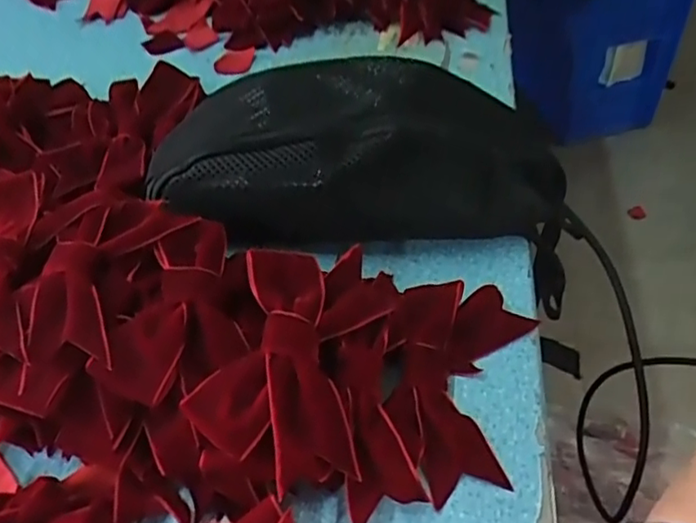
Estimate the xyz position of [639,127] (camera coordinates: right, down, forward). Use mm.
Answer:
(648, -299, 1394)

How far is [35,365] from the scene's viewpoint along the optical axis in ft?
0.98

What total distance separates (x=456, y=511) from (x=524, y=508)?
3.4cm

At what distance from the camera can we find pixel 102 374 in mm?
296

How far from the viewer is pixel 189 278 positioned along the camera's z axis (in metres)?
0.33

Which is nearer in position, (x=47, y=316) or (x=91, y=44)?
(x=47, y=316)

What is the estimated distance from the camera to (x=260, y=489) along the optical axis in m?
0.30

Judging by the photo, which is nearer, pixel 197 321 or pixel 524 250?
pixel 197 321

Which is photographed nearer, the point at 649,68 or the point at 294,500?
the point at 294,500

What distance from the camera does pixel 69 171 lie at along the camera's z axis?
472 millimetres

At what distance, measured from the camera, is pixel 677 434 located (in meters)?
0.95

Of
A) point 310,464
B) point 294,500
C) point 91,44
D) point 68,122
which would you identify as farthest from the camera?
point 91,44

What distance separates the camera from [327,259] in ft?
1.40

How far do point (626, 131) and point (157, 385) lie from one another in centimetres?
132.8

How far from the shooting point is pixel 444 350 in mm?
356

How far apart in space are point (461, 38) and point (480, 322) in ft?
0.94

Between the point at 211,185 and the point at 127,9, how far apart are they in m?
0.37

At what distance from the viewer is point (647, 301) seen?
1.11 metres

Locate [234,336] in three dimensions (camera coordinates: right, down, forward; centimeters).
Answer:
(-5.7, 3.8, 31.4)

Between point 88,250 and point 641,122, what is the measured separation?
136.2cm

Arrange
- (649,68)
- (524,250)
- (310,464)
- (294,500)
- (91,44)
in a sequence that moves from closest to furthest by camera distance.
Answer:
(310,464), (294,500), (524,250), (91,44), (649,68)

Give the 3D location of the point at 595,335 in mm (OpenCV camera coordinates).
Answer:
(387, 116, 982)

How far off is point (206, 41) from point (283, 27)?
0.244ft
